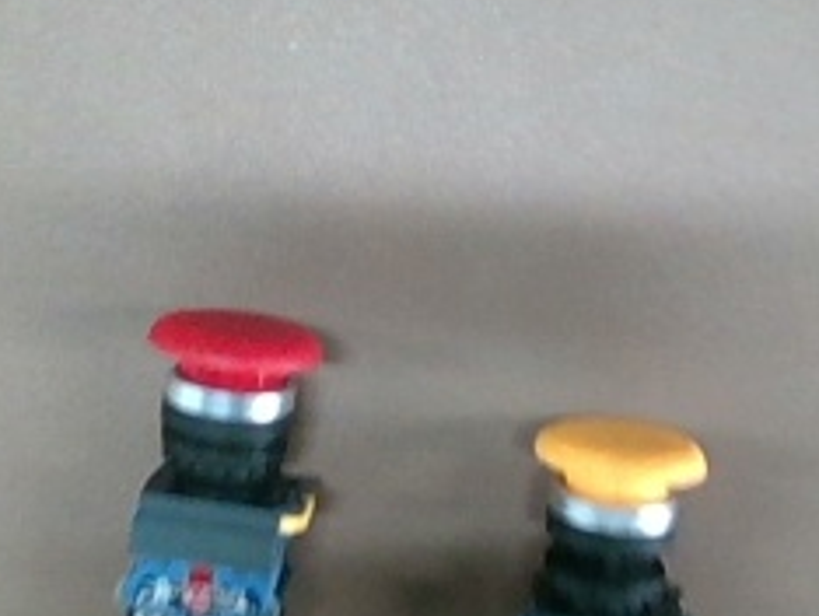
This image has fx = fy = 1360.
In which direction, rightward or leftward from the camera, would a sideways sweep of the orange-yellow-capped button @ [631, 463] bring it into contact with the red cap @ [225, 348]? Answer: Leftward.
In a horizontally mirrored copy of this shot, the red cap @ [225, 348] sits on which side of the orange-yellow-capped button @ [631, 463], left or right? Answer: Right.
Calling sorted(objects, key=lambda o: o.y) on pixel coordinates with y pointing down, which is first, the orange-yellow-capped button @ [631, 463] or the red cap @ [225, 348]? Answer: The red cap.
